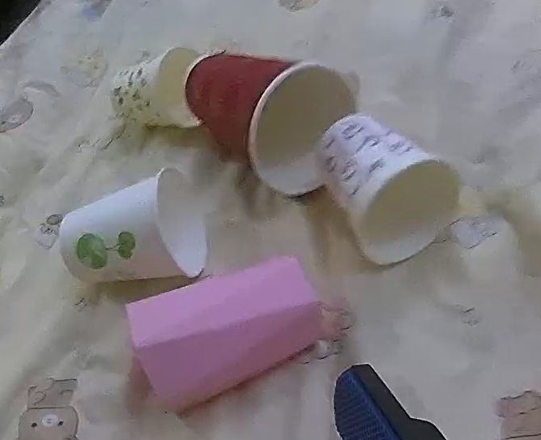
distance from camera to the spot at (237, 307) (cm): 24.8
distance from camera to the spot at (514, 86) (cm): 32.0
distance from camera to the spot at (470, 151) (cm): 31.1
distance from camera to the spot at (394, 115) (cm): 33.9
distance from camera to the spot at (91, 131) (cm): 44.5
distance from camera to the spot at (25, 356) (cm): 31.6
